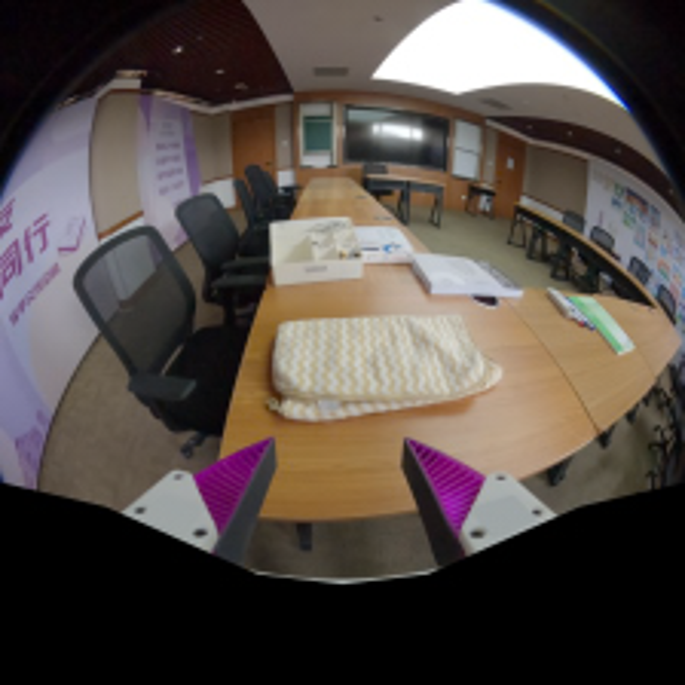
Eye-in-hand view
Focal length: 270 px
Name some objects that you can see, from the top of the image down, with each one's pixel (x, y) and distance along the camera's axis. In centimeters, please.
wooden door: [252, 129], 388.5 cm
large black screen: [371, 136], 418.8 cm
wooden door: [512, 154], 436.6 cm
black office chair: [270, 206], 222.2 cm
black office chair: [255, 243], 160.9 cm
white book: [377, 246], 74.4 cm
white storage box: [319, 249], 61.9 cm
white book: [441, 273], 62.0 cm
black office chair: [236, 282], 92.7 cm
black office chair: [133, 288], 65.6 cm
folded yellow striped cloth: [344, 368], 36.9 cm

